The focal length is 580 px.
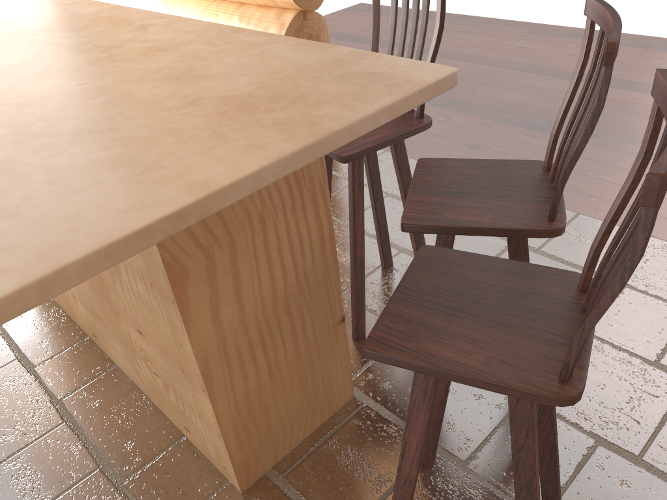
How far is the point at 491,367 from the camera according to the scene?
1107 millimetres

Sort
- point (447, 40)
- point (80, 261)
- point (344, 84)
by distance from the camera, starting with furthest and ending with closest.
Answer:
point (447, 40)
point (344, 84)
point (80, 261)

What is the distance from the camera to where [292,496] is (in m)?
1.87

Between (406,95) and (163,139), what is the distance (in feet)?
1.67

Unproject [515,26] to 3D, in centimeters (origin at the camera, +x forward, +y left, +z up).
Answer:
(586, -185, 227)

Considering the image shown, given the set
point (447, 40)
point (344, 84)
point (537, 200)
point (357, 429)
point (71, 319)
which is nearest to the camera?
point (344, 84)

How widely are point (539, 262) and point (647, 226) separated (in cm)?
200

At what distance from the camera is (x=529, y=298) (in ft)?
4.12

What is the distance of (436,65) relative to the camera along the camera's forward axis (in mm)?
1349

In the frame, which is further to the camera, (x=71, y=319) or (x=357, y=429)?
(x=71, y=319)

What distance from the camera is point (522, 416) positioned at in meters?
1.21

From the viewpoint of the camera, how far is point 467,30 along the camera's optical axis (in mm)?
5926

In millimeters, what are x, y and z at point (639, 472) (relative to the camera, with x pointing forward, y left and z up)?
(1808, -959, -698)

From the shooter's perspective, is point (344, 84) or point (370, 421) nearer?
point (344, 84)

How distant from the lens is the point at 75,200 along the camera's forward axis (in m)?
0.98

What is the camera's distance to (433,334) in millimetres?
1197

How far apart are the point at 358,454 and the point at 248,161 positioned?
4.23ft

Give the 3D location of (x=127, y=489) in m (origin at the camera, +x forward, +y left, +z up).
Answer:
(1.95, 0.70, -0.81)

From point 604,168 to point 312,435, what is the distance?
7.86ft

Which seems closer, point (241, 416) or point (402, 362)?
point (402, 362)

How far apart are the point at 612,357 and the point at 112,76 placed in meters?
1.98

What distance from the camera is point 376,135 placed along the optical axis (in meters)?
2.03

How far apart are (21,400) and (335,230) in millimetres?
1662
